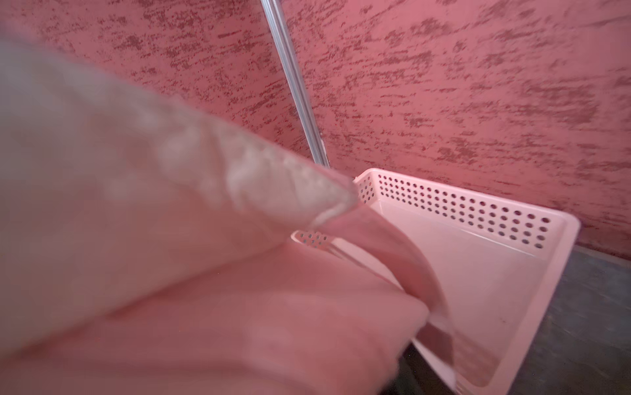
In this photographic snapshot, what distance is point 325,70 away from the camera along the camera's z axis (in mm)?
571

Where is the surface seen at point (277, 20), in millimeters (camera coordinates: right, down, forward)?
(-89, -420, 580)

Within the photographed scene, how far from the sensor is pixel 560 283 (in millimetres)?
301

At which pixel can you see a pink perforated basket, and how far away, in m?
[478,273], 0.343 m

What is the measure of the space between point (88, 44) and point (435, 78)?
63.6 cm

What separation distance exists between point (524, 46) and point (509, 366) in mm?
342

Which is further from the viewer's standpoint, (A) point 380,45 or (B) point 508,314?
(A) point 380,45

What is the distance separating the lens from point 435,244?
1.330 ft

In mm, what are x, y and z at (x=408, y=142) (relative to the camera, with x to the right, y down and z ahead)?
(216, -105, 490)

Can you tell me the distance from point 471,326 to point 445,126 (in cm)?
30.5

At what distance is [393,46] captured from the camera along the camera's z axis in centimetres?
40.5

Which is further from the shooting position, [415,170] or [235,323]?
[415,170]

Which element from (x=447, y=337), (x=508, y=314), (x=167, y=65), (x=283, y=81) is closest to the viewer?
(x=447, y=337)

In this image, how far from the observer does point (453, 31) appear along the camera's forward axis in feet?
1.075

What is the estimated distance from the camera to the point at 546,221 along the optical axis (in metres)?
0.305

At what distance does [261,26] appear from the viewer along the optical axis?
1.909ft

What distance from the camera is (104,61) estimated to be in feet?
1.408

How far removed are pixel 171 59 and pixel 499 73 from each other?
2.018 ft
